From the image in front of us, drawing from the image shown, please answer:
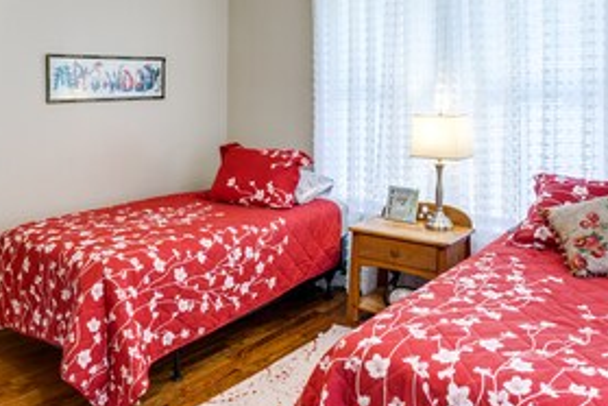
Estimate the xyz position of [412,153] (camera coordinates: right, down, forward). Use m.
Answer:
(0.59, -0.29, 3.44)

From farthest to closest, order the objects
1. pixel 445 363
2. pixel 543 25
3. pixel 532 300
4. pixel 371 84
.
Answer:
pixel 371 84 → pixel 543 25 → pixel 532 300 → pixel 445 363

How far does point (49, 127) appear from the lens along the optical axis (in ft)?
11.4

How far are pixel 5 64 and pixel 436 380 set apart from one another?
9.24ft

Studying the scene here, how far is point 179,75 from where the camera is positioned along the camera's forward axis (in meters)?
4.32

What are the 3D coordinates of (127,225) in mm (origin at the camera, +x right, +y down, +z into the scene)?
(-959, 114, 3202)

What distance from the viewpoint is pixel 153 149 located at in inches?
166

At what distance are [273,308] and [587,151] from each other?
2.00 m

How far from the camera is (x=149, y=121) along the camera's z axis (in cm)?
414

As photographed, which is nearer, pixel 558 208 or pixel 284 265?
pixel 558 208

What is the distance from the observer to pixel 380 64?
3914 millimetres

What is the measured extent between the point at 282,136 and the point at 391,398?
2.94m

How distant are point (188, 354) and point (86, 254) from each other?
0.86 meters

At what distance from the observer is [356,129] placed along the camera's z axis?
13.4ft

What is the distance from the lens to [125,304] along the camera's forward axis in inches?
101

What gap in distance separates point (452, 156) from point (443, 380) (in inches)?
72.6

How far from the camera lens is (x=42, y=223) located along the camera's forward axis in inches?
126

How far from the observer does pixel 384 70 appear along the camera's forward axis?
12.8ft

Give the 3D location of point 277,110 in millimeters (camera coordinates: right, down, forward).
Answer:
(-209, -715, 4502)

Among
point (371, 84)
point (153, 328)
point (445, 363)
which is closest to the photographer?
point (445, 363)

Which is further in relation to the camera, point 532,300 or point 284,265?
point 284,265

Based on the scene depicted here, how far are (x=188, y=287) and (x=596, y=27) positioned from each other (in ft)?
8.03
